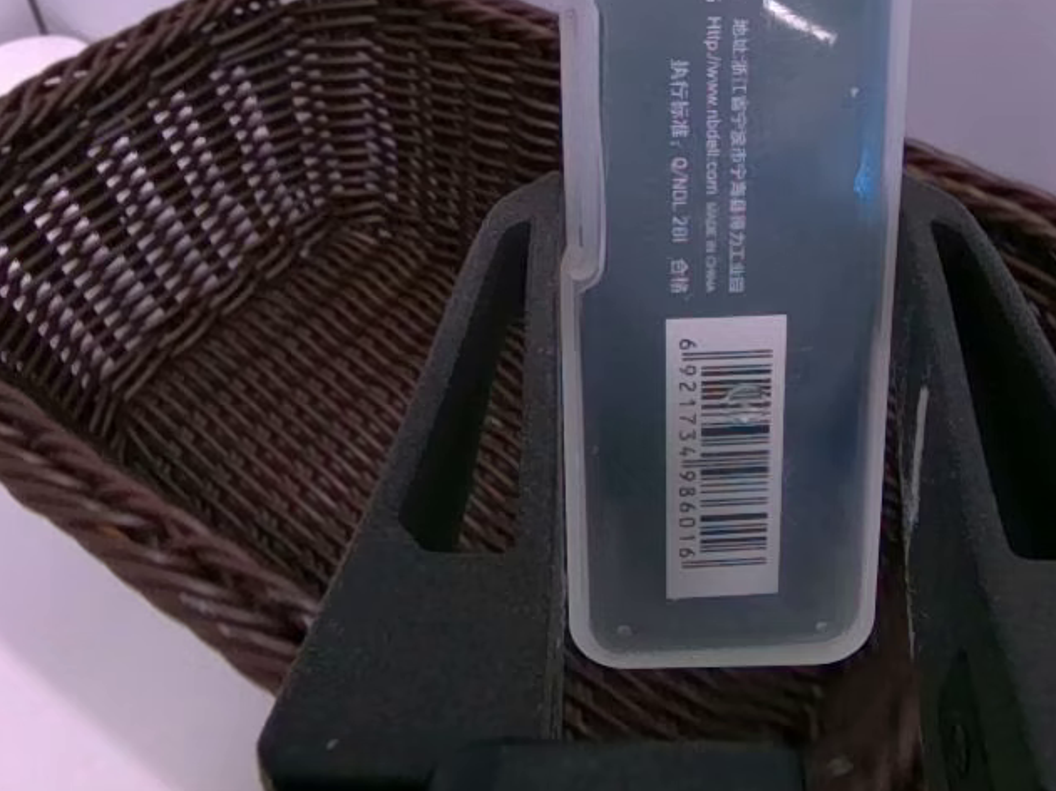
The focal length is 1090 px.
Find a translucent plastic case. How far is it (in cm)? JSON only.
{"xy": [738, 156], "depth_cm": 10.3}
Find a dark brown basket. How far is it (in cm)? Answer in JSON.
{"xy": [42, 206], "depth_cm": 32.2}
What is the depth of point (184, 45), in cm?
35.1
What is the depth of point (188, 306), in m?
0.367
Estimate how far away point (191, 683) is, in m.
0.292
